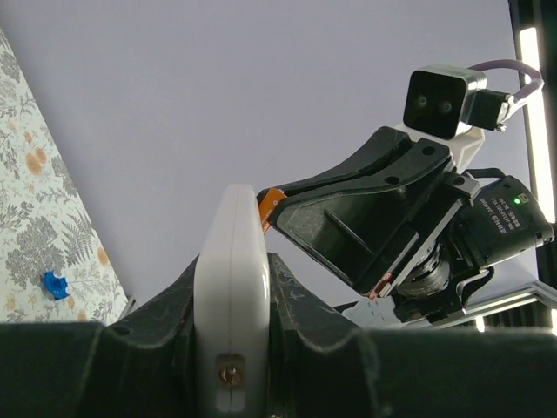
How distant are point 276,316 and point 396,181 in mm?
153

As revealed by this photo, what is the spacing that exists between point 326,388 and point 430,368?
20 mm

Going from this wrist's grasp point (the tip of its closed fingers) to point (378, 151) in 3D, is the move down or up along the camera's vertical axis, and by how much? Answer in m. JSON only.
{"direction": "up", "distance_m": 0.057}

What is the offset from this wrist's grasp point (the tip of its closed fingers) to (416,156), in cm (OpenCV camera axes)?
(9.8, -5.2, 8.4)

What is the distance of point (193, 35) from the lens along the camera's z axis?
73.3 cm

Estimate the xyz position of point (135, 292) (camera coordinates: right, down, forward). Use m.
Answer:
(-0.337, 0.195, 0.851)

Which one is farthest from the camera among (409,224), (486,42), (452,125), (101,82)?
(486,42)

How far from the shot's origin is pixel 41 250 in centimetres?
56.7

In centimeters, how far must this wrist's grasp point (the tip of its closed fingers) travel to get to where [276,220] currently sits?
4.2

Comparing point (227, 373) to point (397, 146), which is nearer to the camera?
point (227, 373)

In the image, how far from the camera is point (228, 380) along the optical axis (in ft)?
0.26

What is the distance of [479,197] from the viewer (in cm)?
29.3

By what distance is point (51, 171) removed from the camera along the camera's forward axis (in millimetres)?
675

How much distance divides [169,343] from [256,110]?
75.4 cm

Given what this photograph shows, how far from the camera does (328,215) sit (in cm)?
20.7

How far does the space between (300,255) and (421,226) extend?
63.2 cm

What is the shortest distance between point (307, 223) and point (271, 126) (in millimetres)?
621

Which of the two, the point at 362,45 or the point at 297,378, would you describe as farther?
the point at 362,45

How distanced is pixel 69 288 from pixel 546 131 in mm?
2722

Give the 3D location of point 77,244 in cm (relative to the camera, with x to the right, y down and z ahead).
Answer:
(-38.5, 6.8, 68.5)

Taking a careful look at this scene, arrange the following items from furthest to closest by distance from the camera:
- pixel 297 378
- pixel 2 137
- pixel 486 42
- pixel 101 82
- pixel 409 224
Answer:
pixel 486 42, pixel 101 82, pixel 2 137, pixel 409 224, pixel 297 378

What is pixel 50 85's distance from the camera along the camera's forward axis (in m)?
0.72

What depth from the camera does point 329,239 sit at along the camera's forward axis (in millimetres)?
217

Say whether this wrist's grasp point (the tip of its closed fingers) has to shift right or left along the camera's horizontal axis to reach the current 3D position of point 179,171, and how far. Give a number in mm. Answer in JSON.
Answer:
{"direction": "left", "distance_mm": 199}

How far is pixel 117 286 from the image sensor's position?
79.4 cm

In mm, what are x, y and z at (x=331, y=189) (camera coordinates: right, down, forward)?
(28, -11, 205)

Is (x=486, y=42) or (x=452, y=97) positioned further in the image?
(x=486, y=42)
